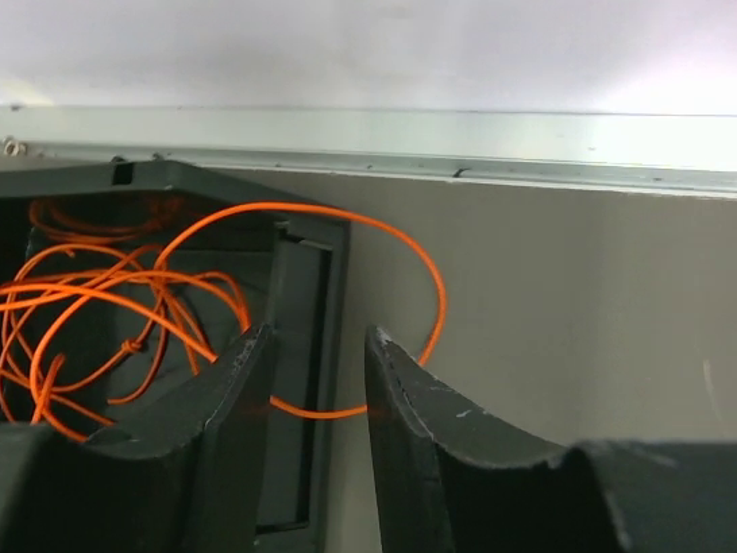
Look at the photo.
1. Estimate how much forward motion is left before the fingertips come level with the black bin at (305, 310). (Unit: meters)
0.021 meters
